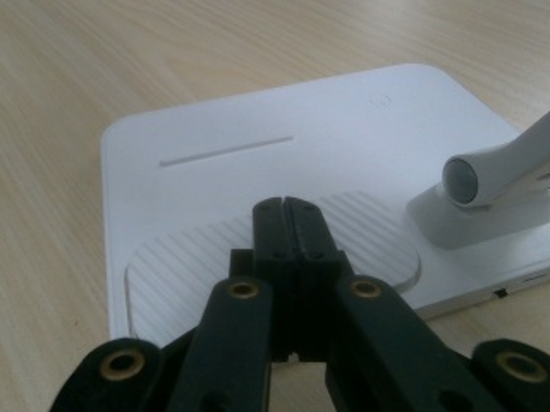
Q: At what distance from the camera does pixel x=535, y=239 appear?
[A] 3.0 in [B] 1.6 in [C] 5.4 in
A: C
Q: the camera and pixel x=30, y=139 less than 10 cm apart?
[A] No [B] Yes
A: A
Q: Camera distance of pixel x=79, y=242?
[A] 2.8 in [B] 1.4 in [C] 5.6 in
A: C
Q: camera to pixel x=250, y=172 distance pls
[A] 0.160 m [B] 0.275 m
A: A
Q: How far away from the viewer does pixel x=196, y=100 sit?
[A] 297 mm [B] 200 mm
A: B
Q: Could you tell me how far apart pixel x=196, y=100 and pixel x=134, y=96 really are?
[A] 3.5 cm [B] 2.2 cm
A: A
